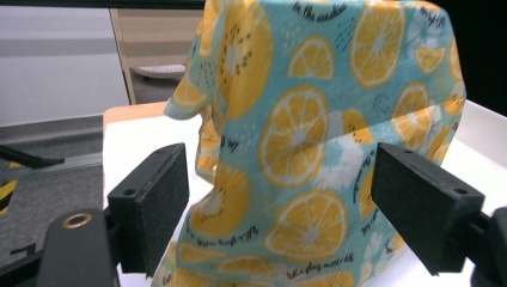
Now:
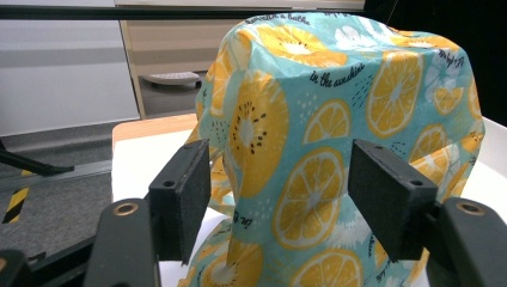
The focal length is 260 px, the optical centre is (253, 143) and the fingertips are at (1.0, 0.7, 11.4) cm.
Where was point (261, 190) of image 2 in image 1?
[246, 113]
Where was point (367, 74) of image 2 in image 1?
[350, 16]
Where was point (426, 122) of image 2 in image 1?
[409, 79]
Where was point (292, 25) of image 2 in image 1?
out of view
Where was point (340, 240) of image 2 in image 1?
[325, 182]
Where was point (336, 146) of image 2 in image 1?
[320, 87]
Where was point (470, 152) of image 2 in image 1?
[452, 115]
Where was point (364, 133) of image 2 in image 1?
[348, 79]
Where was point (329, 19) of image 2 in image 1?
out of view
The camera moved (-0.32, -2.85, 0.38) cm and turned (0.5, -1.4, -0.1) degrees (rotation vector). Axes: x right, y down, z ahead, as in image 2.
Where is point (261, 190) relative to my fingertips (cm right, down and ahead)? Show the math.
In image 1: (246, 113)
Lens distortion: small
Without the rotation = (246, 113) rotated by (-0.5, 1.4, 0.1) degrees = (252, 115)
Shift in y = 115 - 190 = -75 px
Pixels from centre = 115 - 143 = -28 px
Depth = (focal length * move down - pixels from centre * move ahead) / shift = (260 * (-2.85) - (-28) * 0.38) / (-75) = (-741 - (-10.64)) / (-75) = -730.36 / (-75) = 9.7 cm
Right of the camera = (x - centre x) * depth / focal length = (261 - 253) * 9.7 / 260 = 0.3 cm
Down from the camera = (y - centre y) * depth / focal length = (190 - 143) * 9.7 / 260 = 1.8 cm
Offset = (right, down, depth) - fingertips = (0.3, 1.8, 9.7) - (1.0, 0.7, 11.4) = (-0.7, 1.1, -1.7) cm
Is that point where the fingertips would close? yes
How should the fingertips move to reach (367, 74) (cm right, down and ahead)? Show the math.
In image 1: (350, 16)
Lens distortion: small
Without the rotation = (350, 16) rotated by (-0.5, 1.4, 0.1) degrees = (357, 18)
Shift in y = 18 - 74 = -56 px
Pixels from centre = 18 - 143 = -125 px
Depth = (focal length * move down - pixels from centre * move ahead) / shift = (260 * (-2.85) - (-125) * 0.38) / (-56) = (-741 - (-47.5)) / (-56) = -693.5 / (-56) = 12.4 cm
Right of the camera = (x - centre x) * depth / focal length = (367 - 253) * 12.4 / 260 = 5.4 cm
Down from the camera = (y - centre y) * depth / focal length = (74 - 143) * 12.4 / 260 = -3.3 cm
Offset = (right, down, depth) - fingertips = (5.4, -3.3, 12.4) - (1.0, 0.7, 11.4) = (4.4, -4.0, 1.0) cm
Is that point where the fingertips would close? no
